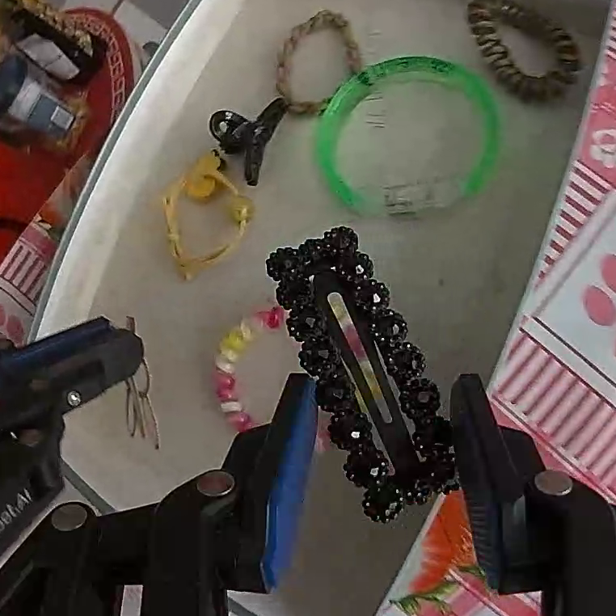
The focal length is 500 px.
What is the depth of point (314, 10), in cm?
25.4
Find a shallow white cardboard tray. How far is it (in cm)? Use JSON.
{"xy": [459, 266], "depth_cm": 20.1}
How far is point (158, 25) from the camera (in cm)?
112.7
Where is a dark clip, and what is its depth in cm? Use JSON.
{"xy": [239, 135], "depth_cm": 23.1}
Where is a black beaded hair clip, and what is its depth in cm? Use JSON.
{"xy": [343, 321], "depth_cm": 12.7}
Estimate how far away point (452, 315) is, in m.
0.197
